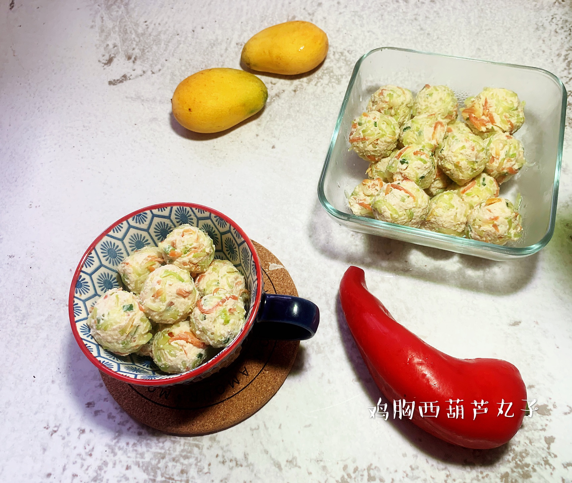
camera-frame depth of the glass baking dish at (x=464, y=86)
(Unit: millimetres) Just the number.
493
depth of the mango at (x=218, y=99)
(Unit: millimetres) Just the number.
515
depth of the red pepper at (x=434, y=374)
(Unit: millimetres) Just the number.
399
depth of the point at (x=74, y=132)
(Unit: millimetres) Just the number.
574
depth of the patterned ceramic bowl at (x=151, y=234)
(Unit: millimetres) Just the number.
401
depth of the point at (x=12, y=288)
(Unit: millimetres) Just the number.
503
